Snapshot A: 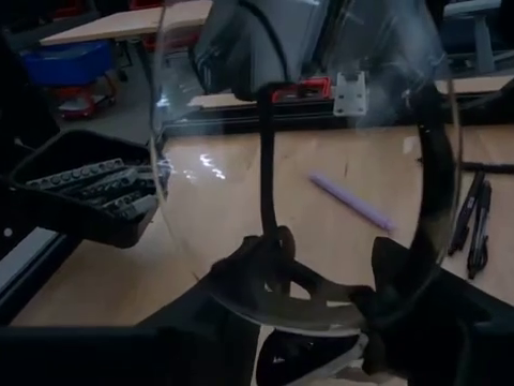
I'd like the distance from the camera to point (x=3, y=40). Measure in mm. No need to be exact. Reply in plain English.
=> 364 mm from the camera.
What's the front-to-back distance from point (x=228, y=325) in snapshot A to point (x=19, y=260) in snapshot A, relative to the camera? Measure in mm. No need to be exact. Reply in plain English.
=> By about 304 mm.
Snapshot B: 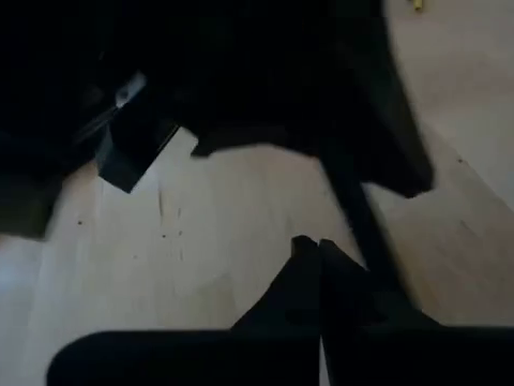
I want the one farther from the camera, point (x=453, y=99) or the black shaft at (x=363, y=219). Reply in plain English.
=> The farther one is point (x=453, y=99).
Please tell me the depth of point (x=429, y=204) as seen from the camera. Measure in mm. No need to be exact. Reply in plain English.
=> Close to 149 mm.
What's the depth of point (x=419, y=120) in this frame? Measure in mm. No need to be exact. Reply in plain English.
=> It's about 172 mm away.
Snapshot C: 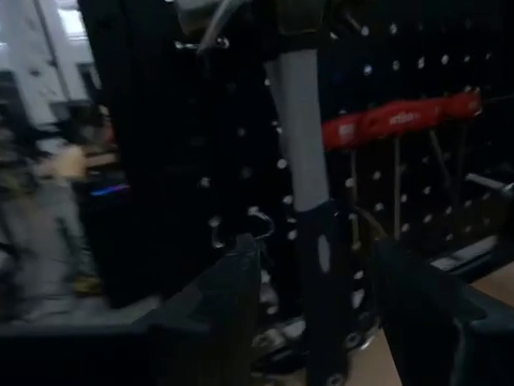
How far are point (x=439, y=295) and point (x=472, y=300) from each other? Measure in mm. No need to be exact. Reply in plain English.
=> Best guess: 6 mm.
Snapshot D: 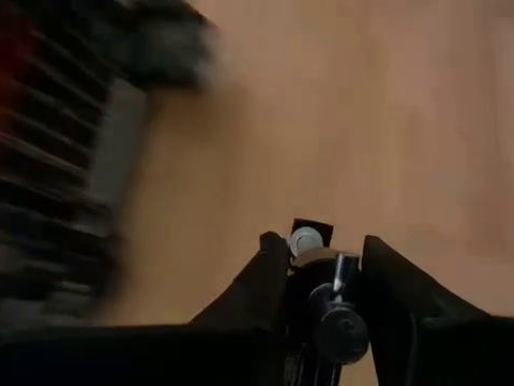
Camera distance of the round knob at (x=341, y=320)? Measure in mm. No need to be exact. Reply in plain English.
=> Roughly 81 mm from the viewpoint.
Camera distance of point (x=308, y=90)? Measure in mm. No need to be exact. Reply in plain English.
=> It's 465 mm away.
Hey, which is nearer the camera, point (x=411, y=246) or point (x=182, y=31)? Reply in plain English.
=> Point (x=411, y=246) is closer.
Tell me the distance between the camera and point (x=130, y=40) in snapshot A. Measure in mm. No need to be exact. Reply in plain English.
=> The depth is 2169 mm.
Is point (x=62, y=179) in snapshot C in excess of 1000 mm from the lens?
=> Yes
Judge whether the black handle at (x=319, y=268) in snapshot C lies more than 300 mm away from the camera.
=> No
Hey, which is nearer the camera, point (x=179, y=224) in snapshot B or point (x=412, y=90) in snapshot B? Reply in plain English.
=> That's point (x=412, y=90) in snapshot B.
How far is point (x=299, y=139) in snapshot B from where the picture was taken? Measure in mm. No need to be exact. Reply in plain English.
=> Maybe 111 mm.
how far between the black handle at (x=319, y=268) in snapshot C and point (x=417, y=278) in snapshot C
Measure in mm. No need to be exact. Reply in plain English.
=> That's roughly 147 mm.
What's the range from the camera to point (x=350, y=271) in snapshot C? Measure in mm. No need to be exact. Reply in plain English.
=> Somewhere near 331 mm.
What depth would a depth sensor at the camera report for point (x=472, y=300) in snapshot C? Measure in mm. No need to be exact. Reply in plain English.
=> Roughly 63 mm.
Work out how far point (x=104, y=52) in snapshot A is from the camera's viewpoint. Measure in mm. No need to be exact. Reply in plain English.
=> Roughly 2772 mm.
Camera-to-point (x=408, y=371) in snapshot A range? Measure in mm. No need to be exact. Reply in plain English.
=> About 78 mm.
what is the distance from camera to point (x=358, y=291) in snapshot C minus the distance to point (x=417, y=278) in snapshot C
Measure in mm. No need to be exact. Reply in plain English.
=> It's 262 mm deeper.
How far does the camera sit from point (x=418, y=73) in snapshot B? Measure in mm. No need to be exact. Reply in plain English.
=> Somewhere near 188 mm.
